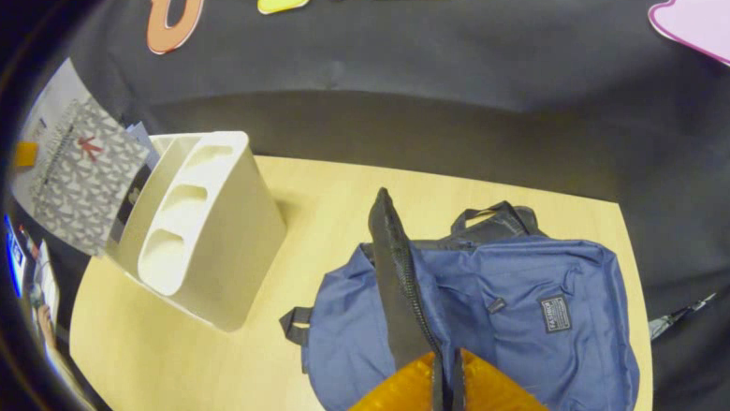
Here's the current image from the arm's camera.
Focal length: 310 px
Operator: Who's closer to the camera, the surface at (708, 304) or the schoolbag at (526, 321)?
A) the schoolbag at (526, 321)
B) the surface at (708, 304)
Robot: A)
Operator: Who's closer to the camera, the surface at (268, 238) or the bookshelf at (212, 242)?
A) the bookshelf at (212, 242)
B) the surface at (268, 238)
Robot: A)
Operator: Who's closer to the camera, the surface at (544, 59) or the surface at (530, 356)?
A) the surface at (530, 356)
B) the surface at (544, 59)
Robot: A)
Operator: Who's closer to the camera, the surface at (432, 404) or the surface at (535, 313)?
A) the surface at (432, 404)
B) the surface at (535, 313)
Robot: A)
